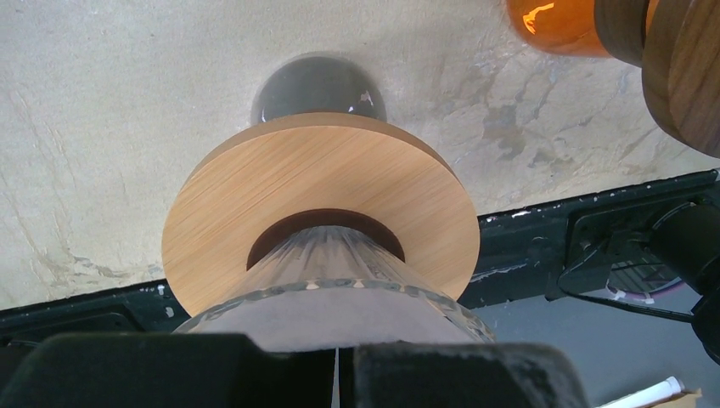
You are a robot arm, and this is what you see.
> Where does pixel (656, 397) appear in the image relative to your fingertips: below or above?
below
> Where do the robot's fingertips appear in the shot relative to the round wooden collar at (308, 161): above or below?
below
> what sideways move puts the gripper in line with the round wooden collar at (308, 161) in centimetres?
1.0 centimeters to the left
